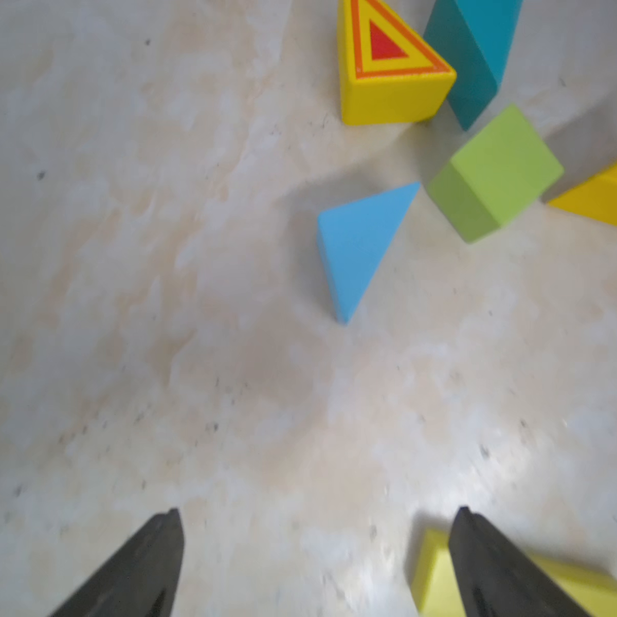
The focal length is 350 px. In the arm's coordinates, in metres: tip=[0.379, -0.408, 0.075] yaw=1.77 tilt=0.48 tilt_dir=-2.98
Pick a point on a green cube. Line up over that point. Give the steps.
Green cube: pixel (502, 170)
Where the gripper would land: (304, 453)
Offset right in the picture ≈ 0.067 m
Offset up in the picture ≈ 0.101 m
Picture right, in the arm's axes = (cos(yaw), sin(yaw)) = (cos(1.77), sin(1.77)) = (-0.198, 0.980)
Picture up, in the arm's axes = (-sin(yaw), cos(yaw)) = (-0.980, -0.198)
Move = offset right × picture right + offset up × picture up = 0.067 × (-0.198, 0.980) + 0.101 × (-0.980, -0.198) = (-0.112, 0.046) m
Target = tip + move = (0.379, -0.408) + (-0.112, 0.046) = (0.267, -0.362) m
Length of the move = √((-0.112)² + 0.046²) = 0.121 m
Lined up before moving (within 0.02 m)? 0.121 ≥ 0.02, so no
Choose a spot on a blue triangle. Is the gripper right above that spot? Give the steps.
Blue triangle: pixel (358, 228)
Where the gripper would land: (304, 453)
Offset right in the picture ≈ 0.019 m
Offset up in the picture ≈ 0.083 m
Picture right, in the arm's axes = (cos(yaw), sin(yaw)) = (cos(1.77), sin(1.77)) = (-0.198, 0.980)
Picture up, in the arm's axes = (-sin(yaw), cos(yaw)) = (-0.980, -0.198)
Move = offset right × picture right + offset up × picture up = 0.019 × (-0.198, 0.980) + 0.083 × (-0.980, -0.198) = (-0.085, 0.002) m
Target = tip + move = (0.379, -0.408) + (-0.085, 0.002) = (0.294, -0.406) m
Length of the move = √((-0.085)² + 0.002²) = 0.085 m
Lined up (within 0.02 m)? 0.085 ≥ 0.02, so no
